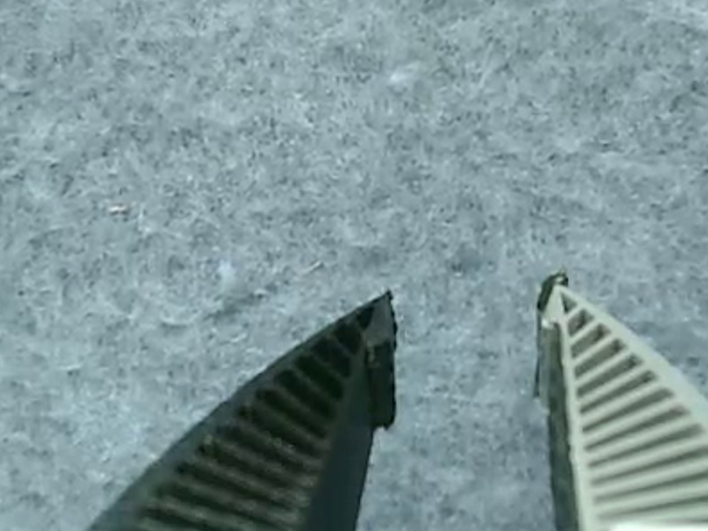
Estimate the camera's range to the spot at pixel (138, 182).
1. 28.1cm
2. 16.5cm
2
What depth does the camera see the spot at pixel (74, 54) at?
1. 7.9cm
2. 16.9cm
2
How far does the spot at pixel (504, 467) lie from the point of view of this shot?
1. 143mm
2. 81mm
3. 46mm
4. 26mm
1
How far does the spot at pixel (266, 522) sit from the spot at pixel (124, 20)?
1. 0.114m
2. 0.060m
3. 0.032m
1
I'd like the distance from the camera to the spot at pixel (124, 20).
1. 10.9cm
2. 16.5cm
2
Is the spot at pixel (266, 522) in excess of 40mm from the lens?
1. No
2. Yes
2
